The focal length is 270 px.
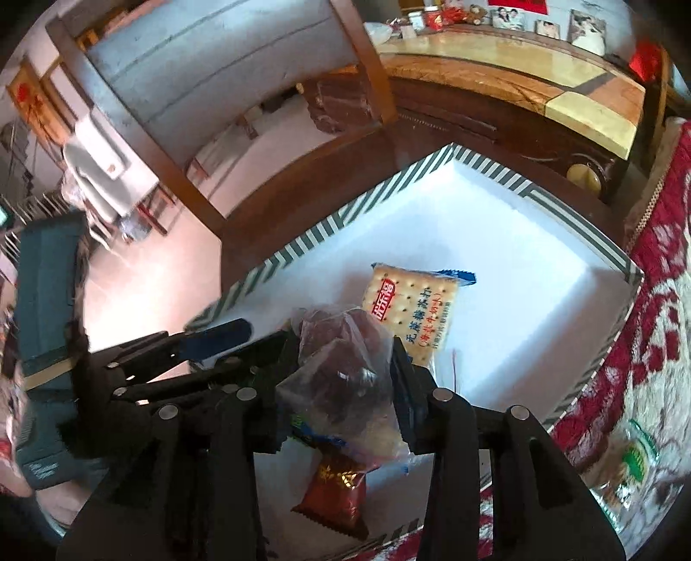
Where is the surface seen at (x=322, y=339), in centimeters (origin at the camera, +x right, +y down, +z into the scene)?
(-0.8, 2.3, 10.3)

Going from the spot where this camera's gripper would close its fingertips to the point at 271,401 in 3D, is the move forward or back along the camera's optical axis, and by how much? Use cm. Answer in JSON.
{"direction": "back", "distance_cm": 5.1}

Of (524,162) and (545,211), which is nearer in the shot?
(545,211)

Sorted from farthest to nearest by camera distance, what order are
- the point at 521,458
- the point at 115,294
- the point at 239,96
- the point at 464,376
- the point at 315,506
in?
the point at 115,294 → the point at 239,96 → the point at 464,376 → the point at 315,506 → the point at 521,458

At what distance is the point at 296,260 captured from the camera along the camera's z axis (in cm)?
23.6

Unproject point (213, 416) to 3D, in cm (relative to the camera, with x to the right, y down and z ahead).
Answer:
(-4.2, 4.3, 7.1)

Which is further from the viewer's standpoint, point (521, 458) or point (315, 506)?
point (315, 506)

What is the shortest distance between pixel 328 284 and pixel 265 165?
138.9 centimetres

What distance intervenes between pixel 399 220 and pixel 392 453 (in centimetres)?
19.7

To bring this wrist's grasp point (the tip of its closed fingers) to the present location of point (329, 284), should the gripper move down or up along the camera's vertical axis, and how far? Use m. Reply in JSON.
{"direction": "up", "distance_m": 0.035}

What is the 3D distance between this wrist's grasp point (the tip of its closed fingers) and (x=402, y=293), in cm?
5.0

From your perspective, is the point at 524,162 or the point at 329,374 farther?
the point at 524,162

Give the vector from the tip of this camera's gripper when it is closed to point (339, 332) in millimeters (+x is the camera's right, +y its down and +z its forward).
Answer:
(-2, -17, -26)

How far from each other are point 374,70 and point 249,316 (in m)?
0.367

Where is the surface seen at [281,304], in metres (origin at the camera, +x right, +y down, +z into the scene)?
(-0.055, 0.019, 0.237)

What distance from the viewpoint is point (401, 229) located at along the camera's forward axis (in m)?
0.235

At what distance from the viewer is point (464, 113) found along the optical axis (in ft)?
1.554

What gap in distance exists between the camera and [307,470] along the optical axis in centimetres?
15.0

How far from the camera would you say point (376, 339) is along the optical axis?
0.102 m

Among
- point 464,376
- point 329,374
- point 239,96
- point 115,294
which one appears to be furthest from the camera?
point 115,294

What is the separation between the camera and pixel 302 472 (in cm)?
15.0

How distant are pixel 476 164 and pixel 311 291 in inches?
7.93

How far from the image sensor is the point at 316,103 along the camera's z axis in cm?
112.8

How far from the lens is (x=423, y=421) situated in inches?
2.81

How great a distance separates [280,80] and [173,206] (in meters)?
1.772

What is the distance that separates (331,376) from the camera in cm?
9.1
